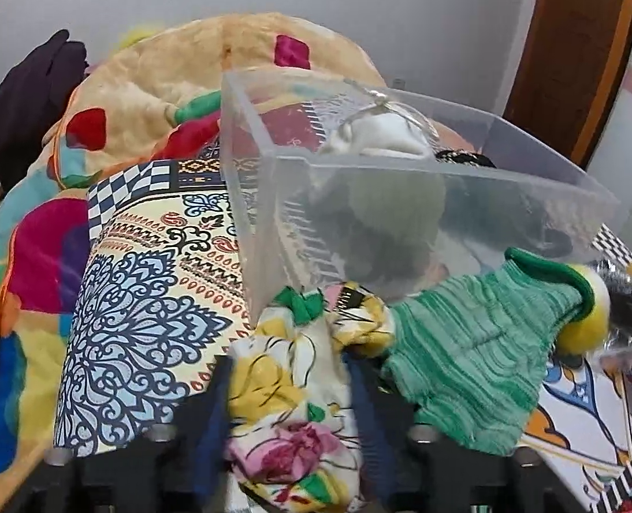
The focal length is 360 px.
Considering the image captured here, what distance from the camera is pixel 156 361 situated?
125 mm

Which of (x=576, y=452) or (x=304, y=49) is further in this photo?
(x=304, y=49)

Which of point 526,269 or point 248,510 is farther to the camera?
point 526,269

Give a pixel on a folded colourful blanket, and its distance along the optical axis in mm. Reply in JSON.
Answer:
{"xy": [155, 94], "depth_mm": 595}

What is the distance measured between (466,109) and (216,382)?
0.309 meters

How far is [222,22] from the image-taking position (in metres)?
0.650

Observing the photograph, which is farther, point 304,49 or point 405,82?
point 405,82

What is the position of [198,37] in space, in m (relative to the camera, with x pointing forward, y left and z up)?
(0.623, 0.241, 0.473)

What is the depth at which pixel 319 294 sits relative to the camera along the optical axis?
0.135m

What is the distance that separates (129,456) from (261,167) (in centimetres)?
8.6

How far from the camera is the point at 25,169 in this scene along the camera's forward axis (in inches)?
22.13

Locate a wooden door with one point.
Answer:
[582, 19]

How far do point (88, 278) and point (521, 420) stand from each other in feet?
0.715

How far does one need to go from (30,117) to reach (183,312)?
719mm

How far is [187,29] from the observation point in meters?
0.633

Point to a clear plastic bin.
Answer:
(287, 227)

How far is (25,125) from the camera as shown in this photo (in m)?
0.513

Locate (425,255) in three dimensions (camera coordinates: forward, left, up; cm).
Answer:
(15.9, -5.1, 0.1)

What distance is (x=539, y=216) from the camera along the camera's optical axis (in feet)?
0.544

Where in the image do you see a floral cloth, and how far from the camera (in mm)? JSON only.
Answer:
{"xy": [293, 423], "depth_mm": 92}

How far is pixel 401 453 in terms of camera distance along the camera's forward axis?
7.1 cm
